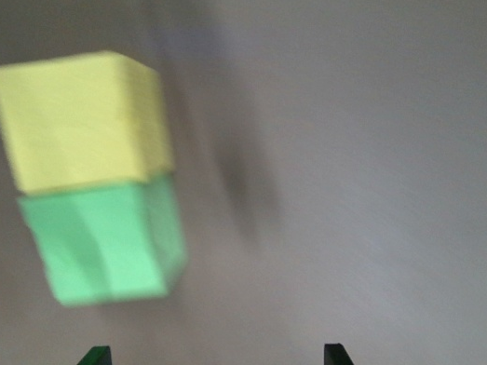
the yellow block at (82, 117) estimated length	9 cm
grip width for the yellow block at (82, 117)	6 cm
d(the yellow block at (82, 117), the green block at (111, 241))	6 cm
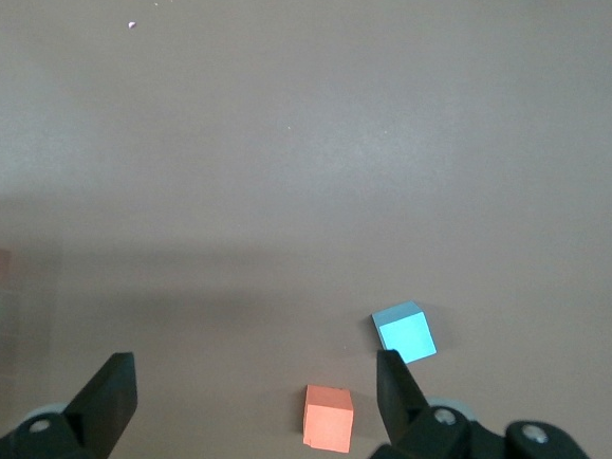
grip width for the cyan block at (401, 324)	6 cm
d(the orange block at (328, 414), the cyan block at (401, 324))	16 cm
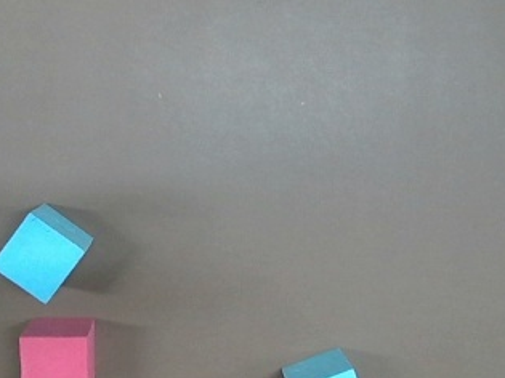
grip width for the cyan cube at (45, 247)	6 cm
d(the cyan cube at (45, 247), the pink block at (56, 346))	9 cm
